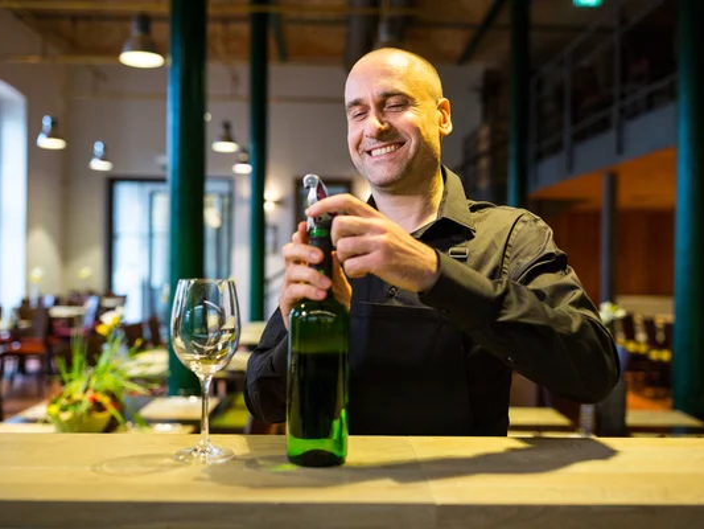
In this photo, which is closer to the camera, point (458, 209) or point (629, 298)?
point (458, 209)

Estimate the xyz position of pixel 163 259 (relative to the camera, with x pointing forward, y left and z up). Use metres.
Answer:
(14.52, 3.68, 0.09)

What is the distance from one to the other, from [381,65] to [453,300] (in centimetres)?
52

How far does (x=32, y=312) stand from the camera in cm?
932

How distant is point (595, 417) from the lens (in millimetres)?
3501

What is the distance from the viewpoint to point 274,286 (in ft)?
47.4

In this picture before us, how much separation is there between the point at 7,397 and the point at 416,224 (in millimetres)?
7592

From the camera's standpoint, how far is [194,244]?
439cm

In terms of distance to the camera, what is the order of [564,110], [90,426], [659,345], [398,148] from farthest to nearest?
[564,110]
[659,345]
[90,426]
[398,148]

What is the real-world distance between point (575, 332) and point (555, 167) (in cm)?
966

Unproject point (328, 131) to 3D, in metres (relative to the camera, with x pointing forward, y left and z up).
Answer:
(14.60, 0.47, 2.60)

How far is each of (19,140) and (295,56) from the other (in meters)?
5.28

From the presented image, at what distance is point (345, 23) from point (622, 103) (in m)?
6.36

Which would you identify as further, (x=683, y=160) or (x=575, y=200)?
(x=575, y=200)

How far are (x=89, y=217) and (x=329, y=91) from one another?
523cm

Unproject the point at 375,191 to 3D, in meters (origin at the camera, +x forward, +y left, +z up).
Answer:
(1.45, -0.05, 0.14)

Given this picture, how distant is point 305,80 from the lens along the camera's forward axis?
14557 millimetres

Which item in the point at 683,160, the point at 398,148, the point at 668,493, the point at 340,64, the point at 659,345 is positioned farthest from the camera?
the point at 340,64

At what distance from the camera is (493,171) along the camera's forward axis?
1208 cm

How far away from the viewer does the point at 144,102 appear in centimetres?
1441

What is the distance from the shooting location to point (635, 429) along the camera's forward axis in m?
4.03

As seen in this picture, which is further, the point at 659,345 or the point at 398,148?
the point at 659,345

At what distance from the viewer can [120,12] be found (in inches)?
479
